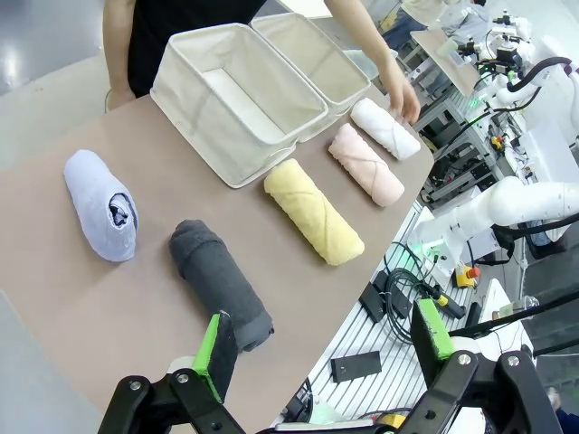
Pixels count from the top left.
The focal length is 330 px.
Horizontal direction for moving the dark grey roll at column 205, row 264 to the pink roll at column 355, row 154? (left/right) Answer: right
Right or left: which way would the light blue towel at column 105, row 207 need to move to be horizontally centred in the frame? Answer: right
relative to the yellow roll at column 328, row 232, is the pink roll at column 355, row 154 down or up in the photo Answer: up
